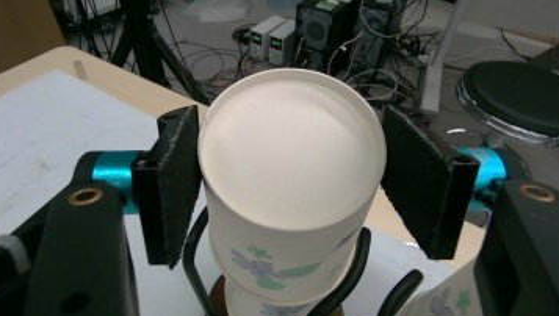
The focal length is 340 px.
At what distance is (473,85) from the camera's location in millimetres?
893

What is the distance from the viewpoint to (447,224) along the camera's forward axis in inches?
3.19

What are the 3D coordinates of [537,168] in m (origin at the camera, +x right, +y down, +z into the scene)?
(0.983, 0.038, 1.339)

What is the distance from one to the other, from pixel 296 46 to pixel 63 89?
4.131ft

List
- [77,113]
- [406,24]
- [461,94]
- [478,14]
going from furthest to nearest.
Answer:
[406,24]
[478,14]
[461,94]
[77,113]

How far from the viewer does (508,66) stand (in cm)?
96.4

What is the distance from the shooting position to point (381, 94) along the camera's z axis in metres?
1.586

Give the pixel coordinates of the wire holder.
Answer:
(339, 291)

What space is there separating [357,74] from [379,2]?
0.329 m

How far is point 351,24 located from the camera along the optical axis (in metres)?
1.535

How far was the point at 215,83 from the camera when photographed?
64.22 inches

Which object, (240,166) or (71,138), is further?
(71,138)

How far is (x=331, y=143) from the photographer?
0.099 metres

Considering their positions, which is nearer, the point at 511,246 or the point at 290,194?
the point at 511,246

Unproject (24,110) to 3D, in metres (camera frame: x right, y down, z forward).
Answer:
(-0.339, -0.063, 0.431)

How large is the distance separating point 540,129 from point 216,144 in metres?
0.923

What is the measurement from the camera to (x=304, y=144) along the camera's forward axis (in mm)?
98

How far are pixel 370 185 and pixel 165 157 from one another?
0.054 m
